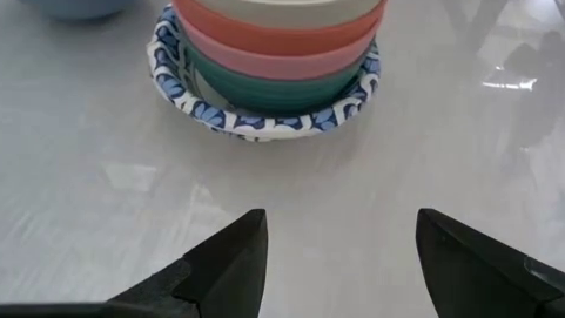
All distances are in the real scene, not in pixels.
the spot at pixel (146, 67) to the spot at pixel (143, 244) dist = 17.4 centimeters
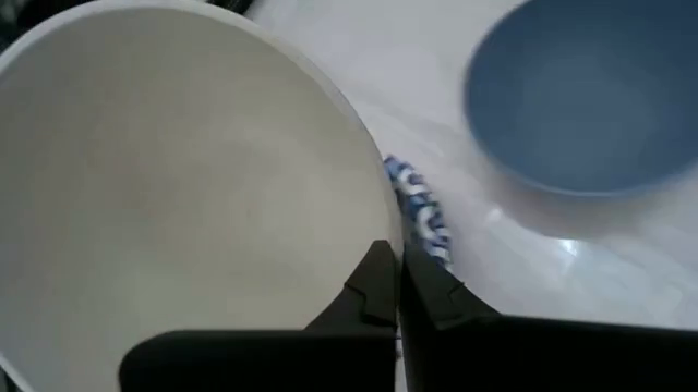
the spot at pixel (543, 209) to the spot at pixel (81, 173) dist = 31.8 centimeters
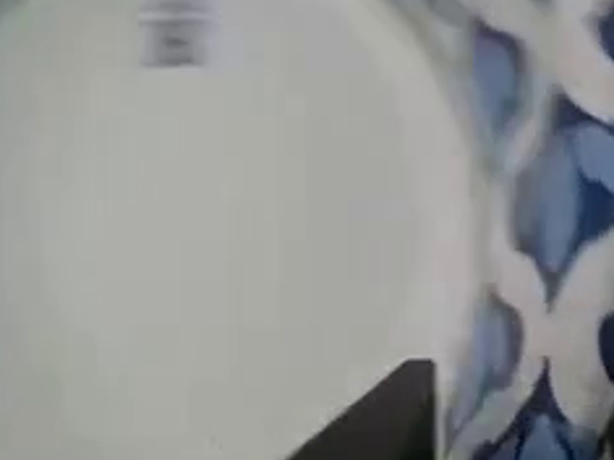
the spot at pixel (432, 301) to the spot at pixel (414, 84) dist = 3.5 centimeters
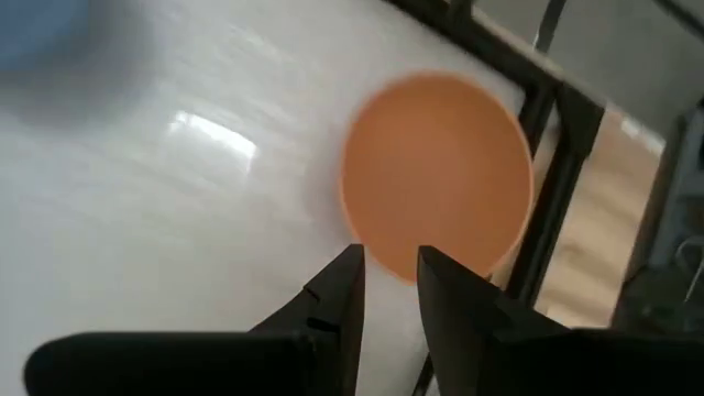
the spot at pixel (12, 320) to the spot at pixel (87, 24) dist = 21.9 centimeters
